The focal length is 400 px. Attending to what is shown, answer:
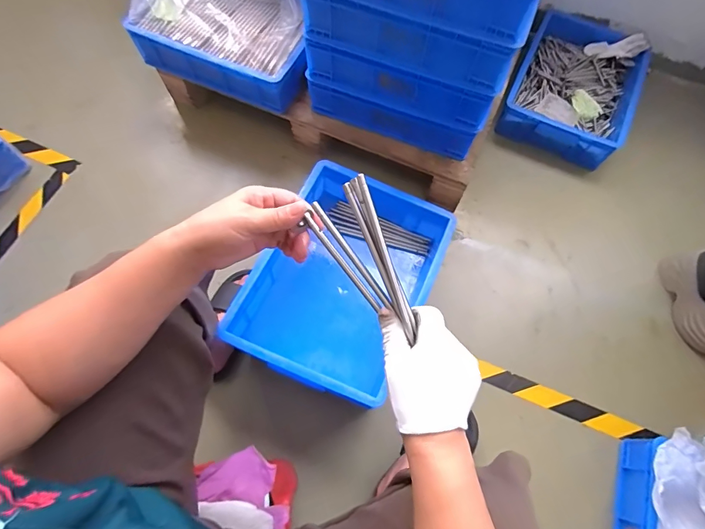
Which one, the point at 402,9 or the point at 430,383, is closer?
the point at 430,383

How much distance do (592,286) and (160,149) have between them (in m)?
1.209

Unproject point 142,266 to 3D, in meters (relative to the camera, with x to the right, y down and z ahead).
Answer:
(-0.197, 0.002, 0.377)

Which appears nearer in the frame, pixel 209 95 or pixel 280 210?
pixel 280 210

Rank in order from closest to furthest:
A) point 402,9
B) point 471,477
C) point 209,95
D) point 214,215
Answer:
point 471,477, point 214,215, point 402,9, point 209,95

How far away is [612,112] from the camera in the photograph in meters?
1.120

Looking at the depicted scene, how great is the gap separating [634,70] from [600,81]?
10.1 centimetres

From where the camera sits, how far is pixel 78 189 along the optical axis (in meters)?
1.083

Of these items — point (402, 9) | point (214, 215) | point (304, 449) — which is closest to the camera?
point (214, 215)

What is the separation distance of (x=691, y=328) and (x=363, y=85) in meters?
0.918

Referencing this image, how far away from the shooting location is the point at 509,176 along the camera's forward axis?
44.84 inches

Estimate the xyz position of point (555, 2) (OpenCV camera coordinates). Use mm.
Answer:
(598, -774, 1189)

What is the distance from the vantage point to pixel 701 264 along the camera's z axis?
93.3 centimetres

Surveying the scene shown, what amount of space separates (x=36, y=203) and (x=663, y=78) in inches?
72.31

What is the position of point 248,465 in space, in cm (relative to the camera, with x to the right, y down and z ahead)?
(-15.7, 30.5, 61.2)

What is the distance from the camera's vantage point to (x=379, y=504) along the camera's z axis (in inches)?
18.03

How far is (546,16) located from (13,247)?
1594 mm

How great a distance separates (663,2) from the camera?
3.828 ft

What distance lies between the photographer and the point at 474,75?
0.747 metres

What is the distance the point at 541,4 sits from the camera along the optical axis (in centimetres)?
118.9

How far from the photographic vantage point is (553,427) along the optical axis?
889 millimetres

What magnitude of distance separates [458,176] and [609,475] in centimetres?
74.8
